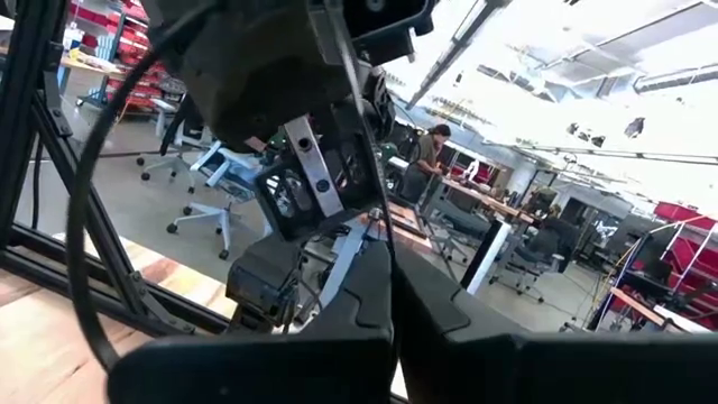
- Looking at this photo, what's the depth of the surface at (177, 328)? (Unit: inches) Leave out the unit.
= 18.0
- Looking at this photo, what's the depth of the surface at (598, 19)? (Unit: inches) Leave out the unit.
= 130.3
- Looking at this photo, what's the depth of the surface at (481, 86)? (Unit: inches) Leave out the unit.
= 179.9
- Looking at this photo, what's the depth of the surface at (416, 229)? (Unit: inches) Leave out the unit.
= 81.3
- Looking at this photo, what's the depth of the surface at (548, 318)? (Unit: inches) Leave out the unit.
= 145.2
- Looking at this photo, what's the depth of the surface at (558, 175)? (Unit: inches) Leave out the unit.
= 180.1
